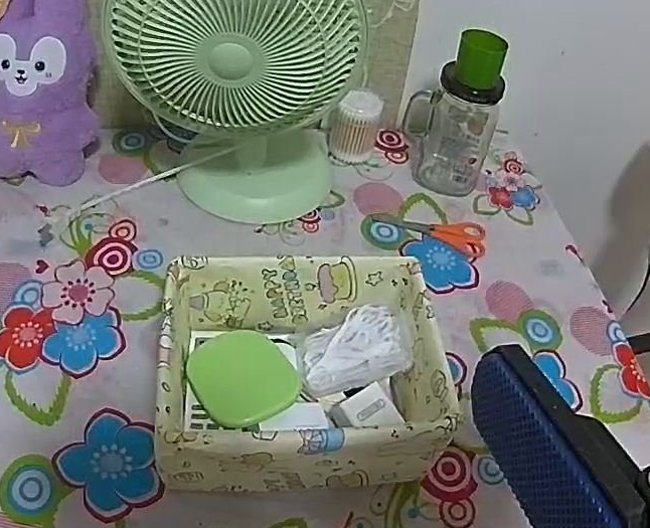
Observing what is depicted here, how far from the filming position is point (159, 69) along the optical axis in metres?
0.47

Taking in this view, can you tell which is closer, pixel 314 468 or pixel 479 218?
pixel 314 468

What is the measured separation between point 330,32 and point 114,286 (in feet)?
0.99

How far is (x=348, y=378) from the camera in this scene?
47.0 centimetres

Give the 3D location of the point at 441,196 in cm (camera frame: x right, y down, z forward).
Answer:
(13.5, -7.4, 70.4)

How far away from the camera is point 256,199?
63.6 centimetres

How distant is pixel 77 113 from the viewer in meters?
0.60

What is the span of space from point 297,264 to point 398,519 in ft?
0.70

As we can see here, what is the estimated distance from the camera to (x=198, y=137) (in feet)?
2.24

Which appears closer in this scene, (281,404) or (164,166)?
(281,404)

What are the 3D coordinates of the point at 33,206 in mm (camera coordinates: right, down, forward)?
(-306, -55, 600)

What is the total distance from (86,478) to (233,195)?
329mm

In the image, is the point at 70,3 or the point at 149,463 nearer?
the point at 149,463

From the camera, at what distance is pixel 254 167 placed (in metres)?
0.66

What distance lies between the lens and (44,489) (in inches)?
15.99

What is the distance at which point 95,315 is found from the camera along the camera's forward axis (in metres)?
0.52

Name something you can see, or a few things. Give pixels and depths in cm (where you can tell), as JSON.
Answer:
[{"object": "cotton-swab tub", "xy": [356, 127], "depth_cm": 69.1}, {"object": "purple plush rabbit", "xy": [34, 90], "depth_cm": 55.7}, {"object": "rounded green case", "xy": [242, 381], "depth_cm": 45.2}, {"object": "green-capped glass jar", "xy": [462, 125]}, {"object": "box", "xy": [306, 452], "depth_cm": 37.7}, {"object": "green desk fan", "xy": [235, 54], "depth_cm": 44.6}]

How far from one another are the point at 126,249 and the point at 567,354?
444 mm
